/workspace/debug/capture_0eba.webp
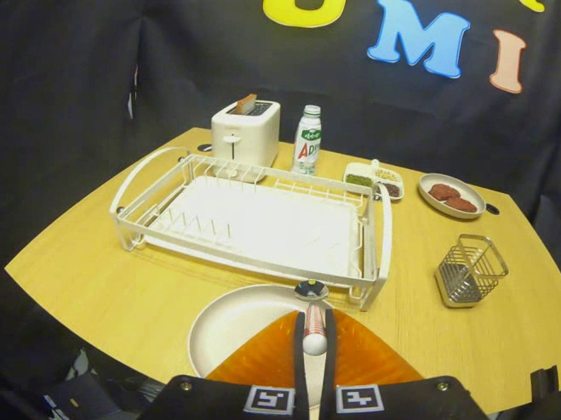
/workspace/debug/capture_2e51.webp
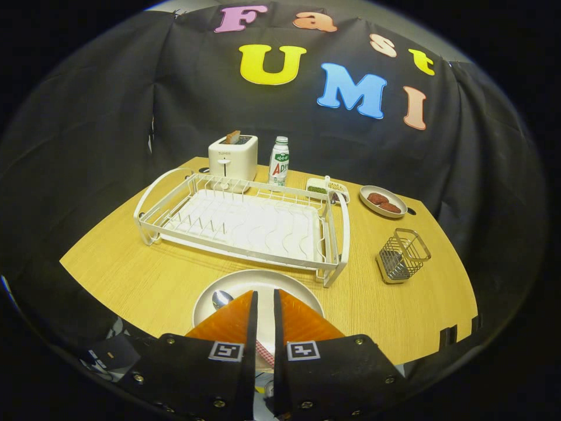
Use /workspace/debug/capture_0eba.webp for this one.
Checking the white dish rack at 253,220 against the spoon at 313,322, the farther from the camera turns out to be the white dish rack.
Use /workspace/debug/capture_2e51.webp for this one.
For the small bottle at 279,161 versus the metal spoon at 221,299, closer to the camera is the metal spoon.
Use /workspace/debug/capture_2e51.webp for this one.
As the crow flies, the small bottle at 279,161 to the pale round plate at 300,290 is 411 mm.
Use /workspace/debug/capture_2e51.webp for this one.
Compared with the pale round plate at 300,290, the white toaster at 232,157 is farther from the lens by 217 mm.
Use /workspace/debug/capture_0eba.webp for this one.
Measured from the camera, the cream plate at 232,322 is 310 mm away.
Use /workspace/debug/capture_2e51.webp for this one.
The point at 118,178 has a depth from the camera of 635 mm.
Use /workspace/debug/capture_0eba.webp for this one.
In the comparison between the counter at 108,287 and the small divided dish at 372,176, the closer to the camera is the counter.
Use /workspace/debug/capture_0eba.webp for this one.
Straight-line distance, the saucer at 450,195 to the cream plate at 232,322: 625 mm.
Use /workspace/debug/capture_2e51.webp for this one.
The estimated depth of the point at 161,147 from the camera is 830 mm.
